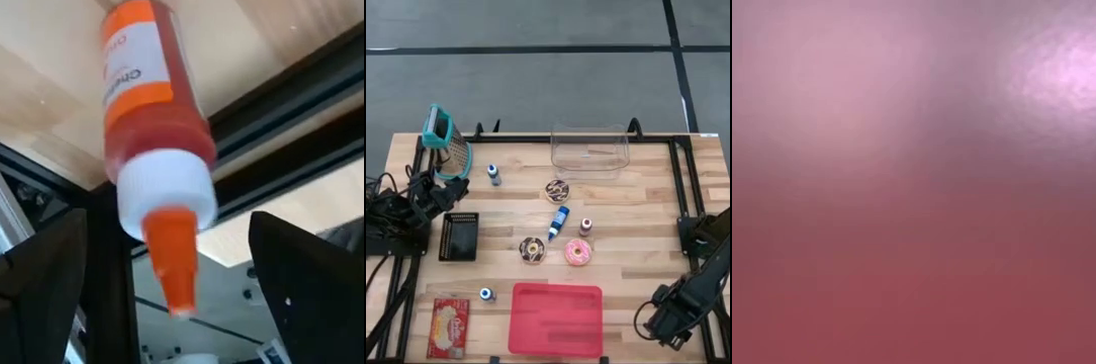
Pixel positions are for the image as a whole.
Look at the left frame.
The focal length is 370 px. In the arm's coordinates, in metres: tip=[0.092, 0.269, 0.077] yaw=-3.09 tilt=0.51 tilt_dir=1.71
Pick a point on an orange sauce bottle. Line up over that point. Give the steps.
Orange sauce bottle: pixel (141, 83)
Spot straight below the gripper: (148, 42)
Offset right in the image ≈ -0.008 m
Offset up in the image ≈ 0.021 m (measured parallel to the ground, though from here the point appears below the landing spot)
Image right, in the arm's axes = (cos(yaw), sin(yaw)) = (cos(-3.09), sin(-3.09)) = (-0.999, -0.052)
Image up, in the arm's axes = (-sin(yaw), cos(yaw)) = (0.052, -0.999)
Move = offset right * image right + offset up * image up = -0.008 * (-0.999, -0.052) + 0.021 * (0.052, -0.999) = (0.009, -0.021) m
New position = tip + move = (0.092, 0.269) + (0.009, -0.021) = (0.101, 0.248) m
Length of the move = sqrt(0.009^2 + (-0.021)^2) = 0.023 m
Lined up before the move (within 0.02 m)? 0.023 >= 0.02, so no
